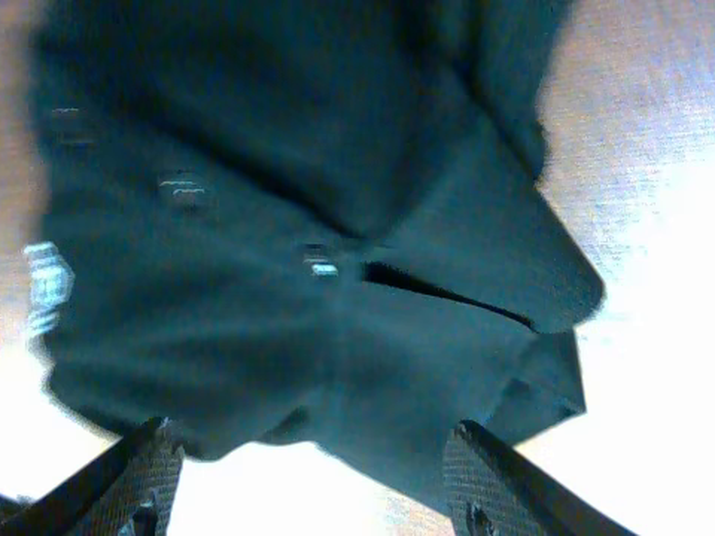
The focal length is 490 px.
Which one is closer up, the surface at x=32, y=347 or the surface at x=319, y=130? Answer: That would be the surface at x=319, y=130.
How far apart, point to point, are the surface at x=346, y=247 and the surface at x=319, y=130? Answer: They're about 45 mm apart.
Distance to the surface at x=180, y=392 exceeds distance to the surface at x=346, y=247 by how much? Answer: My estimate is 51 mm.
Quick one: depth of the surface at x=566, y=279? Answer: The depth is 175 mm.
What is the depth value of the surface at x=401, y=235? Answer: I'd say 177 mm.
